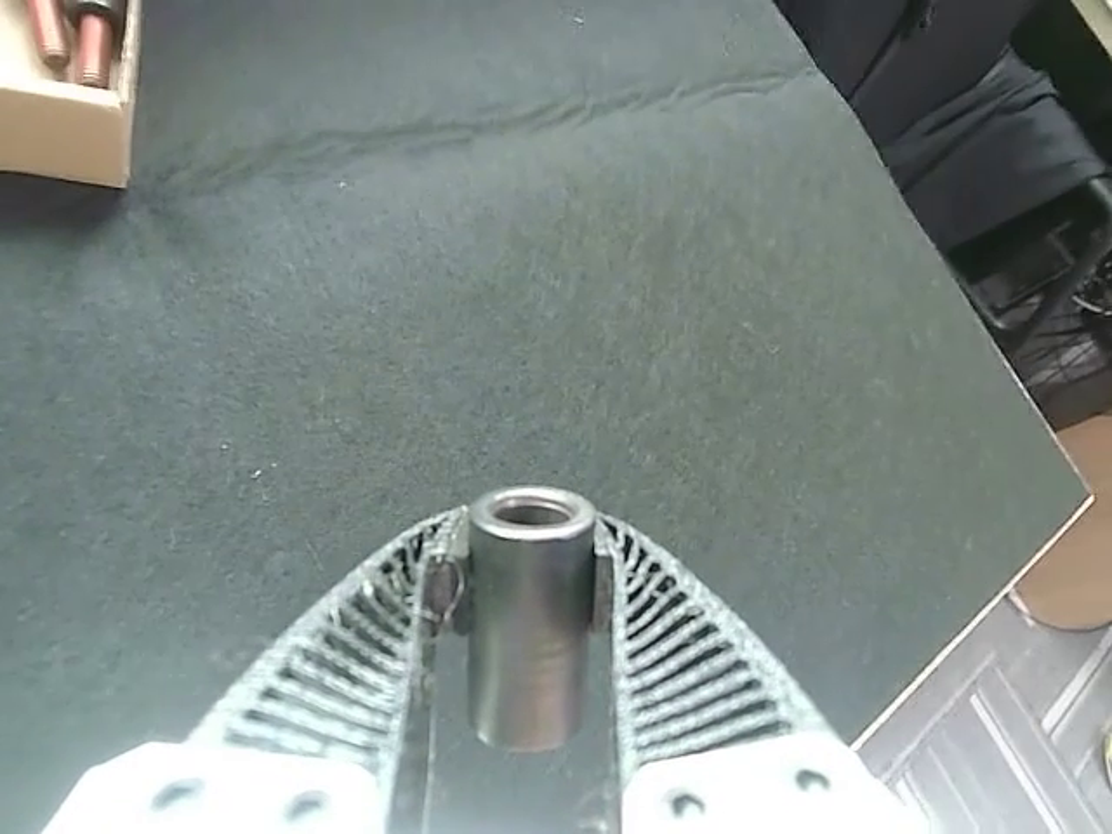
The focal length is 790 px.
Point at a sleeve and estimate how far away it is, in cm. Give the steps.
Location: (525, 645)
Endpoints: (522, 751), (534, 487)
Apparent size = √((534 − 522)² + (751 − 487)²) = 264 px
Physical size ≈ 4.3 cm
Distance = focal length × physical size / apparent size = 790 × 4.3 / 264 = 12.9 cm
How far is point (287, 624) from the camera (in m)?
0.248
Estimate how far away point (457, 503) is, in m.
0.289
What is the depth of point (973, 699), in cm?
116.9
